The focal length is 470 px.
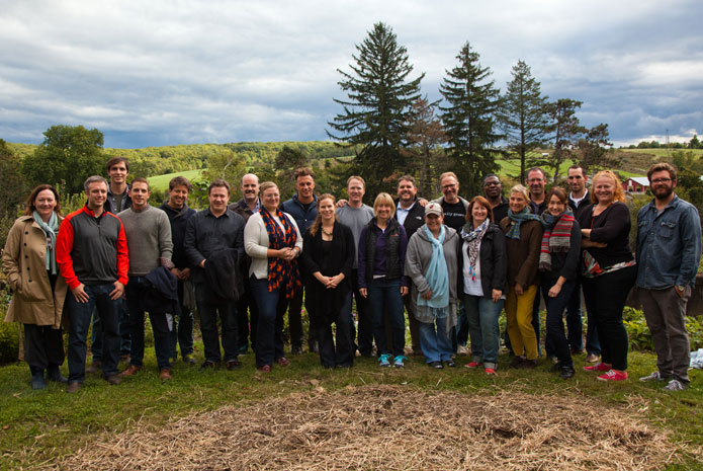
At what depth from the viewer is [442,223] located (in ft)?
19.9

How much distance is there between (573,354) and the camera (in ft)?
20.3

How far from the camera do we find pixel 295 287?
5914mm

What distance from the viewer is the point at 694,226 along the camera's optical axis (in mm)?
4648

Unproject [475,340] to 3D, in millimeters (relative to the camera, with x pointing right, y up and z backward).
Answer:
(1533, -1296, -5781)

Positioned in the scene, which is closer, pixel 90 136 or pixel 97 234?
pixel 97 234

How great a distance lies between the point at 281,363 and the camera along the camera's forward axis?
5.94 metres

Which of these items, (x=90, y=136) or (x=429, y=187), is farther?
(x=90, y=136)

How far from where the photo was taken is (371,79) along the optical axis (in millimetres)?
37062

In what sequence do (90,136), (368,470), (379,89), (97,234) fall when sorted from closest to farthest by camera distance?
(368,470)
(97,234)
(379,89)
(90,136)

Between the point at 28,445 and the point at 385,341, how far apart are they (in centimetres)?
372

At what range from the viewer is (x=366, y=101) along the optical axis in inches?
1452

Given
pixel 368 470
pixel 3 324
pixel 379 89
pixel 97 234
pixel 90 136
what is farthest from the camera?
pixel 90 136

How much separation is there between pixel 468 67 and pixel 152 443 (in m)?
40.5

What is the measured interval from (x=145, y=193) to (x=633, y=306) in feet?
31.9

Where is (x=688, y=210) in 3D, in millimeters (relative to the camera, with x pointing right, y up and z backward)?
(3390, 255, -4723)

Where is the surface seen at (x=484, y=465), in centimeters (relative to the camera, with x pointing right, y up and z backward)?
(95, -165, -338)

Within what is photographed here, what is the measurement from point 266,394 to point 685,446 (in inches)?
146

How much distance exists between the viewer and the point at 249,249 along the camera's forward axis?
5.46 metres

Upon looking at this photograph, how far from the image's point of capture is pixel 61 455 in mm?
3701

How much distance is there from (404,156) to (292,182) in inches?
508

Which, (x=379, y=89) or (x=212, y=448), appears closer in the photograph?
(x=212, y=448)

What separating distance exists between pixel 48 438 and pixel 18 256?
1.98m
